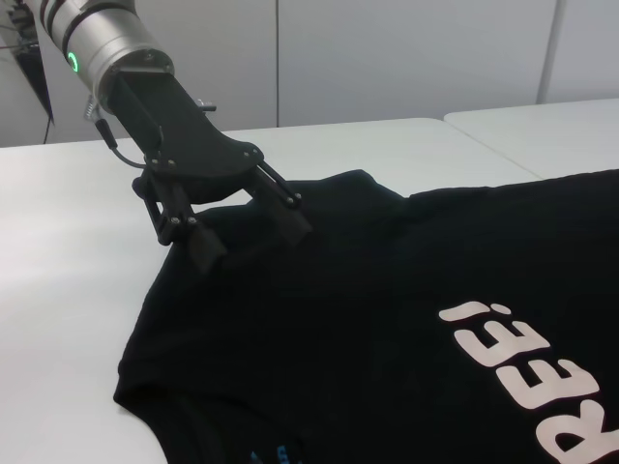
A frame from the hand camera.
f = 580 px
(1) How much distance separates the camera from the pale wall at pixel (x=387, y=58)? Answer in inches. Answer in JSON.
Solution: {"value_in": 33.1}
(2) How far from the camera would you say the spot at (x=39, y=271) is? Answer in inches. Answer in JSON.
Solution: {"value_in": 17.8}
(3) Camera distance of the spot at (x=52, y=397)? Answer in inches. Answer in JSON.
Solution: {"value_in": 13.1}
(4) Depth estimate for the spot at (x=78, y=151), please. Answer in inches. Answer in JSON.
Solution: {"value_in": 26.7}
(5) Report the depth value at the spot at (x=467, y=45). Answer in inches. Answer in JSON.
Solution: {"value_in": 33.0}
